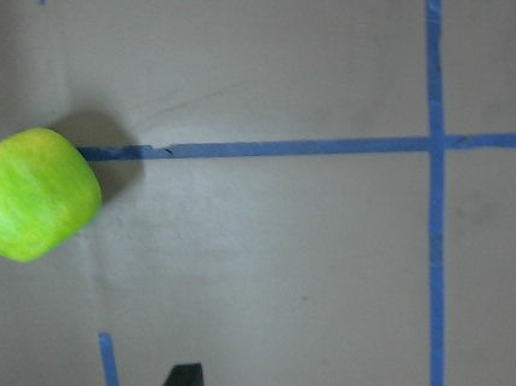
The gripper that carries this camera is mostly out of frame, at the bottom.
How much further along its pointing direction must the tool tip go to reach the level of the green apple? (Unit: centimetres) Use a full sentence. -> Along the gripper's pointing direction, the green apple lies ahead of the fingertips by 16.8 cm.
In tool terms, how much left/right and up/down until the tool tip points at the green apple? (Unit: centimetres) Use a full sentence. -> To face the green apple head-on, the hand should translate 18.7 cm to the left and 2.6 cm up.
